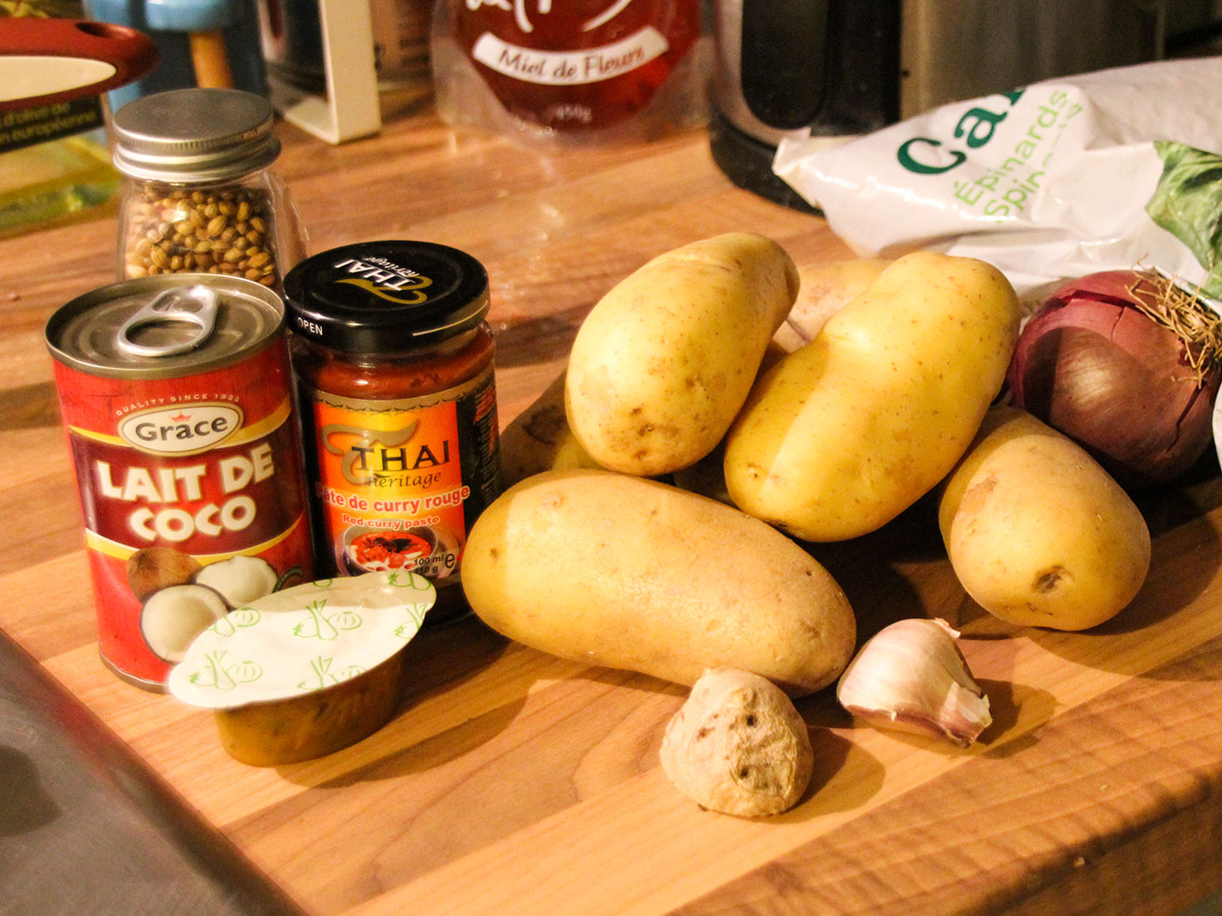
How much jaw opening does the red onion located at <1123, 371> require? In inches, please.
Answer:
2.3 in
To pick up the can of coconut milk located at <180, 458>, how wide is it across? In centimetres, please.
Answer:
5.3 cm
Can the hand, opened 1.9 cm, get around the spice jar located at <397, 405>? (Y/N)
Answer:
N
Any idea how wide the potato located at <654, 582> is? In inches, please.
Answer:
1.7 in
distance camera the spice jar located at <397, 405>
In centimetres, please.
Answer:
56.4 cm
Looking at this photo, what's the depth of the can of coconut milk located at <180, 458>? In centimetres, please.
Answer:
54.3 cm
